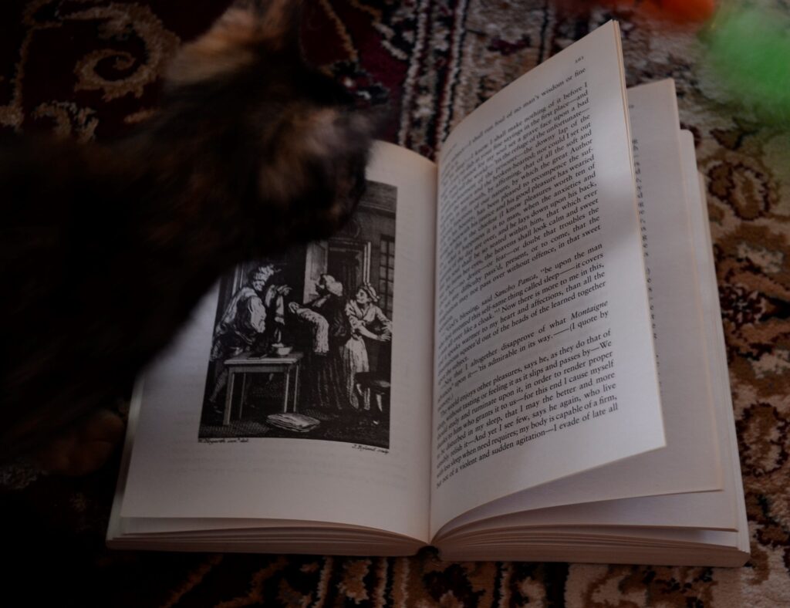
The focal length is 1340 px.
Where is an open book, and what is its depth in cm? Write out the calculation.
Pixel: (467, 359)
Endpoints: (112, 515), (710, 244)
Size in the image = sqrt((710 - 112)^2 + (515 - 244)^2) = 657 px
Actual size: about 25.5 cm
Depth = focal length * actual size / size in the image = 1340 * 25.5 / 657 = 52.0 cm
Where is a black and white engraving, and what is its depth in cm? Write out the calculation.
Pixel: (308, 338)
Endpoints: (254, 435), (393, 187)
Size in the image = sqrt((393 - 254)^2 + (435 - 187)^2) = 284 px
Actual size: about 11.5 cm
Depth = focal length * actual size / size in the image = 1340 * 11.5 / 284 = 54.3 cm
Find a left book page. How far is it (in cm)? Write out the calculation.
Pixel: (304, 377)
Endpoints: (200, 516), (433, 166)
Size in the image = sqrt((433 - 200)^2 + (516 - 166)^2) = 420 px
Actual size: about 16.8 cm
Depth = focal length * actual size / size in the image = 1340 * 16.8 / 420 = 53.6 cm
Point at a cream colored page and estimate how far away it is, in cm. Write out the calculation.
Pixel: (541, 288)
Endpoints: (522, 488), (565, 51)
Size in the image = sqrt((565 - 522)^2 + (488 - 51)^2) = 439 px
Actual size: about 17.0 cm
Depth = focal length * actual size / size in the image = 1340 * 17.0 / 439 = 51.9 cm
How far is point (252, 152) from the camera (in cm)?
48.2
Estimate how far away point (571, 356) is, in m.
0.495
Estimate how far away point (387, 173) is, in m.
0.572
